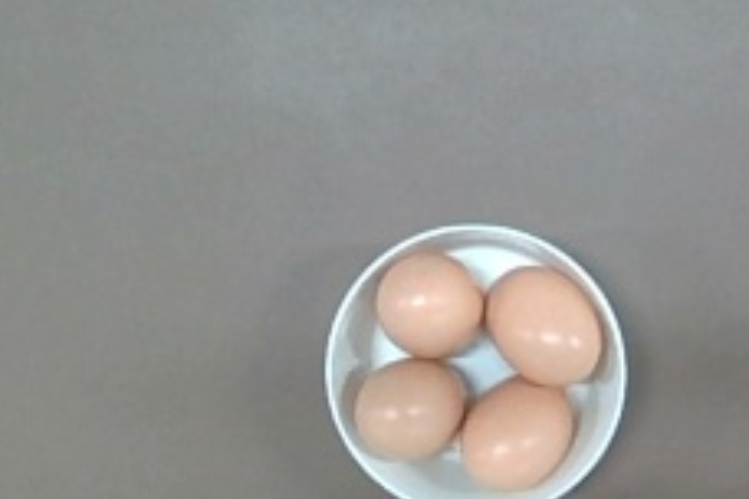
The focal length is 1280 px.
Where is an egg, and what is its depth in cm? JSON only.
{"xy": [540, 320], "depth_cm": 50.0}
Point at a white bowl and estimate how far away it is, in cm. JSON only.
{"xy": [438, 487], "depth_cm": 51.8}
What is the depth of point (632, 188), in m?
0.538
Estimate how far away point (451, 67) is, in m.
0.533
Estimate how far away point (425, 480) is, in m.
0.518
